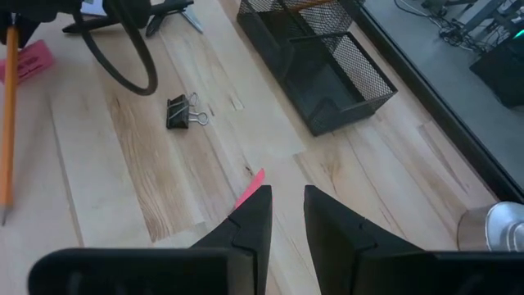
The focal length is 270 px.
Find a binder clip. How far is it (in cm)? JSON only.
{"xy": [181, 115], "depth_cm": 25.8}
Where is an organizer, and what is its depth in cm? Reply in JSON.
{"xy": [337, 86], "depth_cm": 36.0}
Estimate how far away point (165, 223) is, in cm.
21.8
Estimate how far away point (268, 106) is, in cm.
30.9
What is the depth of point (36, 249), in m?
0.18
